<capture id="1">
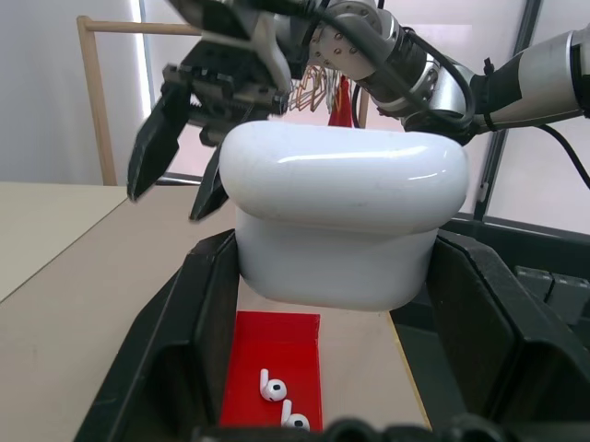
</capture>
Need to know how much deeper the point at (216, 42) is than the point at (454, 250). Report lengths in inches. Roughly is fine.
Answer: Roughly 5 inches
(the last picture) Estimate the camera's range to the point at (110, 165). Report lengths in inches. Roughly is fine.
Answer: Roughly 40 inches
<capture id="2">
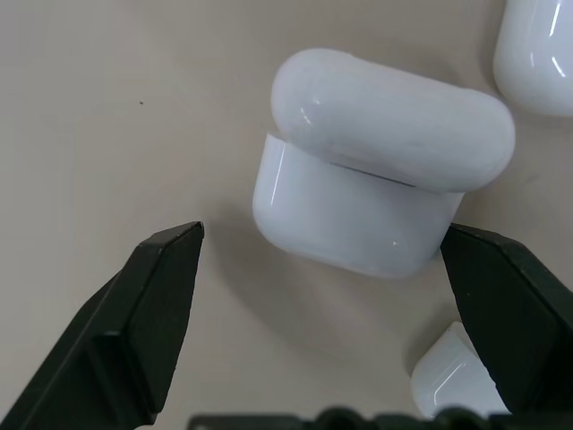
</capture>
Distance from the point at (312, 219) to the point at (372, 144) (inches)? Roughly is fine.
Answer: Roughly 1 inch
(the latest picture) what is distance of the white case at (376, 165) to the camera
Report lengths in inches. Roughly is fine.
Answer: Roughly 3 inches
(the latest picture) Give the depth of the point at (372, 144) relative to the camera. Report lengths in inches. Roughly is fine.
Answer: Roughly 3 inches
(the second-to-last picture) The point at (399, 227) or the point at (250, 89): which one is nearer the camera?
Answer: The point at (399, 227)
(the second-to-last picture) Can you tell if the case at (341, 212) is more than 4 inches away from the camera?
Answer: No
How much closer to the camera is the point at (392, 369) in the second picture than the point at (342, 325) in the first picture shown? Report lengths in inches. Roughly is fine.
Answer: 9 inches
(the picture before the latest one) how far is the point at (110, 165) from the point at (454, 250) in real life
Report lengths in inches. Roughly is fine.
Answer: Roughly 43 inches
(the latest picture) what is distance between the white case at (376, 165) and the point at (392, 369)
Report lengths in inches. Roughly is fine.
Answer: Roughly 3 inches
